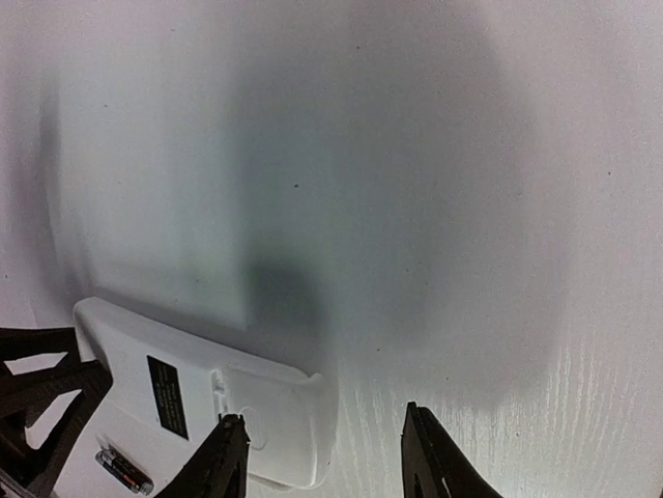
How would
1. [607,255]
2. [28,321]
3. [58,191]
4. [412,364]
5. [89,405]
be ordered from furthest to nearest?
[28,321] → [58,191] → [89,405] → [412,364] → [607,255]

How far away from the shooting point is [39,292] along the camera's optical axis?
19.1cm

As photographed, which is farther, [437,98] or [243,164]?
[243,164]

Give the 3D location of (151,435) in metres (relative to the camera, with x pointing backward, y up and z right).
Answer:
(-0.168, -0.106, -0.098)

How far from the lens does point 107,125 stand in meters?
0.139

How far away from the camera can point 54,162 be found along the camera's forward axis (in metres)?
0.161

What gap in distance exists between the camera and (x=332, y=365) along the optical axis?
0.118 metres

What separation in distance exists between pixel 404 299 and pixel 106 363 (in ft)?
0.451

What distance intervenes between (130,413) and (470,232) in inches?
6.50

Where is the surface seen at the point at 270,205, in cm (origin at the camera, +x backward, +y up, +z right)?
(-11.6, 1.4, -1.7)

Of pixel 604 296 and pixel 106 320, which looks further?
pixel 106 320

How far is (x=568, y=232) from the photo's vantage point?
0.085m

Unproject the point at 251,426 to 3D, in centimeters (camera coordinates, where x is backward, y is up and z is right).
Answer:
(-11.4, -6.3, -2.6)

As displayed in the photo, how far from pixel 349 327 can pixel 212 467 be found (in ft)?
0.207

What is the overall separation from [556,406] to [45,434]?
428mm

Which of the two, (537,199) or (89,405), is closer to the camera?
(537,199)

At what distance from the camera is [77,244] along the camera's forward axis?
0.529ft

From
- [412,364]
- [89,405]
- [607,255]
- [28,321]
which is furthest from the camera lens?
[28,321]

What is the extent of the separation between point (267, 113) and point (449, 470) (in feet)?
0.372

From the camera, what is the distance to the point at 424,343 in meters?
0.106

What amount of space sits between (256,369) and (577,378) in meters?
0.107

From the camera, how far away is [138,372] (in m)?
0.132

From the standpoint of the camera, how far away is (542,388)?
9.4 centimetres
